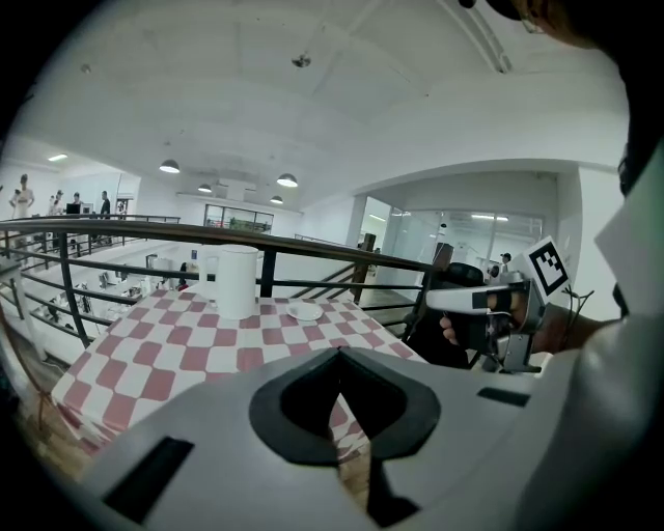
What is the distance between the camera and the spot at (357, 122)?
a. 52 centimetres b. 525 centimetres c. 243 centimetres d. 112 centimetres
c. 243 centimetres
How much distance separates the camera from the spot at (311, 285)?
a. 42 centimetres b. 89 centimetres
b. 89 centimetres
From where the camera sits, does the spot at (258, 339) lie nearer than the spot at (423, 223)?
a. Yes b. No
a. Yes
Compared with the spot at (357, 203), is the spot at (221, 232) closer to the camera?
a. No b. Yes
b. Yes
